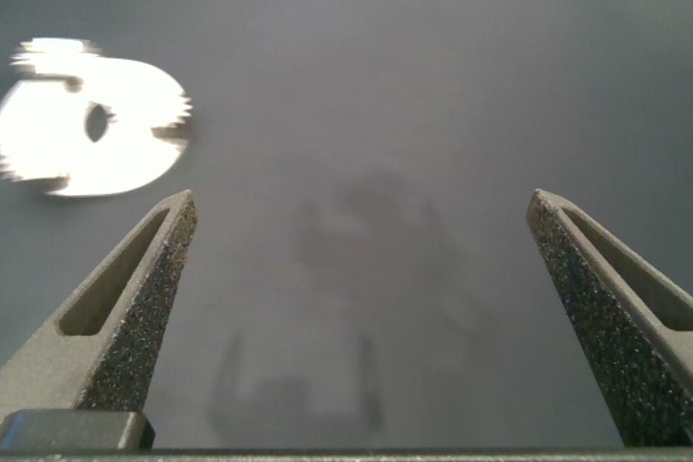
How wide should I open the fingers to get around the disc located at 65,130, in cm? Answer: I'd estimate 16.5 centimeters.
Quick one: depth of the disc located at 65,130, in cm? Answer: Close to 38.2 centimeters.
